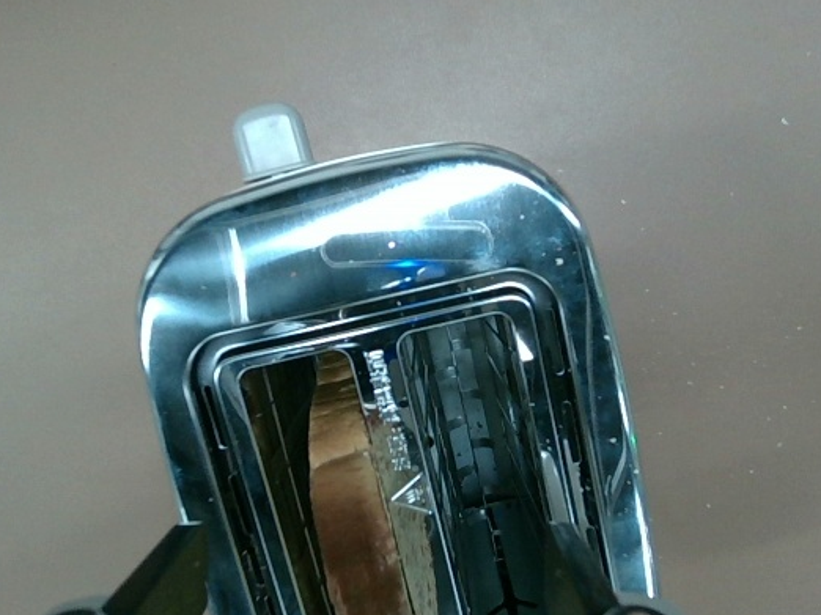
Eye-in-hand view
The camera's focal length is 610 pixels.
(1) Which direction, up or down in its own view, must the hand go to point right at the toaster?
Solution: Up
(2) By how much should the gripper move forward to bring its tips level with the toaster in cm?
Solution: About 3.2 cm
